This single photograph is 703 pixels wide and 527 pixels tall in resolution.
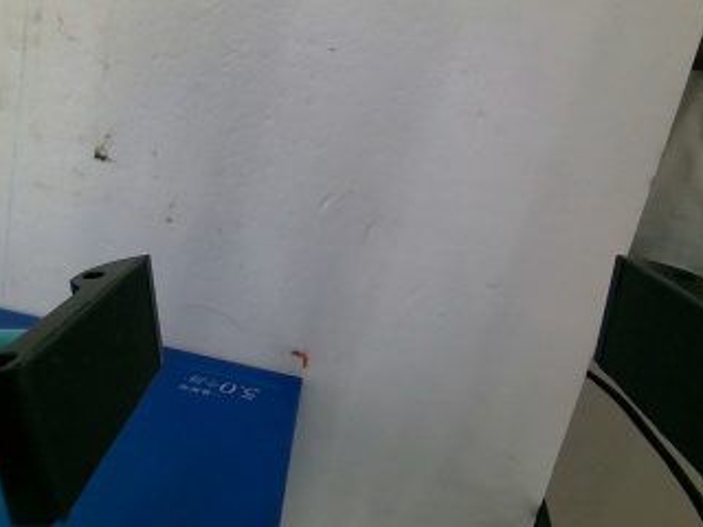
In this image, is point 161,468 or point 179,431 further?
point 179,431

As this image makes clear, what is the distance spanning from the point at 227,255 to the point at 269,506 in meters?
0.117

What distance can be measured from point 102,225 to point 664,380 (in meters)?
0.228

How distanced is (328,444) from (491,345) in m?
0.099

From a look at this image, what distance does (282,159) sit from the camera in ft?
0.728

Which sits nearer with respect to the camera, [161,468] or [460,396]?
[161,468]

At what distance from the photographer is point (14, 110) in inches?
8.40

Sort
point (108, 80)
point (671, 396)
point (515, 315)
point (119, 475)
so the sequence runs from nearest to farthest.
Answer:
1. point (671, 396)
2. point (119, 475)
3. point (108, 80)
4. point (515, 315)

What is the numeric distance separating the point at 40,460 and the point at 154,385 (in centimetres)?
14.7

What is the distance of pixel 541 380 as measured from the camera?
0.248m

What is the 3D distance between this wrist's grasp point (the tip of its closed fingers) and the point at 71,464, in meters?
0.069

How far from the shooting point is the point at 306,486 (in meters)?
0.255

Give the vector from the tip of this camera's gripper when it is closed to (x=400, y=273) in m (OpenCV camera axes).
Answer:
(0.018, -0.003, 0.121)

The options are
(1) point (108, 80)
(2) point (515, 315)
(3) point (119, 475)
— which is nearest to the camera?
(3) point (119, 475)

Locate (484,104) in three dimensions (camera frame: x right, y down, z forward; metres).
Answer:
(0.061, -0.073, 0.221)

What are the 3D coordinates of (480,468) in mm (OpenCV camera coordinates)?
(69, 110, 257)

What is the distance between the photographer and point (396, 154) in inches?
8.80

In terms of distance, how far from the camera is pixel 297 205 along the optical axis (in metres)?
0.226

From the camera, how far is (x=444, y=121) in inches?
8.72

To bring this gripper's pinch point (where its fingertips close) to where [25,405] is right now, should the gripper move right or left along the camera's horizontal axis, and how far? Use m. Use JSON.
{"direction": "left", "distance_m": 0.048}

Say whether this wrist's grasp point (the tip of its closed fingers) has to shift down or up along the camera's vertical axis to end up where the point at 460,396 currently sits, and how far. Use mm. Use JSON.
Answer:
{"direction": "down", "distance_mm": 61}

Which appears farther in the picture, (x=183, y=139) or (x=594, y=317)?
(x=594, y=317)

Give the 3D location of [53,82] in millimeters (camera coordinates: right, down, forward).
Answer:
(-136, -83, 212)

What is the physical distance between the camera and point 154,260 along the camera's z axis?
22.9 cm

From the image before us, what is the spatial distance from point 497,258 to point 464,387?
6.9 centimetres

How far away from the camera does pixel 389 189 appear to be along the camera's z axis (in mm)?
227

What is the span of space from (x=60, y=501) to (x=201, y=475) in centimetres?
10.3
